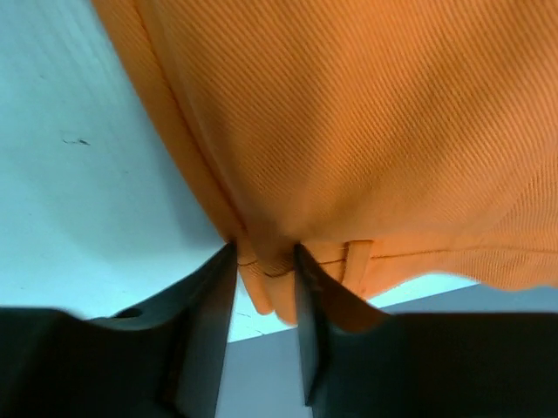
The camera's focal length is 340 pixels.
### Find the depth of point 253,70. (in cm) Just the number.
8.8

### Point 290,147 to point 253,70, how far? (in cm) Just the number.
2.7

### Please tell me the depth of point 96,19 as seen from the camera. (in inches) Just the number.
3.1

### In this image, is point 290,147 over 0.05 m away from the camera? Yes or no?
yes

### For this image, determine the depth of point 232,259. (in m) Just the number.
0.129

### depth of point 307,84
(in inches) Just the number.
3.6

